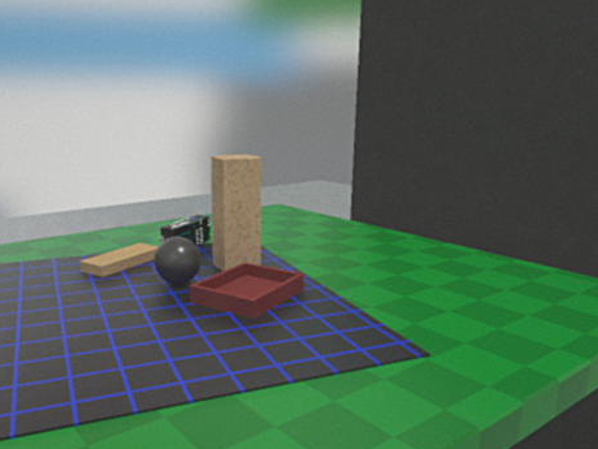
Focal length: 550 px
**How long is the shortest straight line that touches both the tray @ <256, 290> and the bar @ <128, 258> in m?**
0.11 metres.

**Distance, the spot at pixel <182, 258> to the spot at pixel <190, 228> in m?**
0.14 metres.

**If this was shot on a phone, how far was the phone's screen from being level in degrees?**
77°.

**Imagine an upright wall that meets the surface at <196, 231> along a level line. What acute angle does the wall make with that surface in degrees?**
0°.

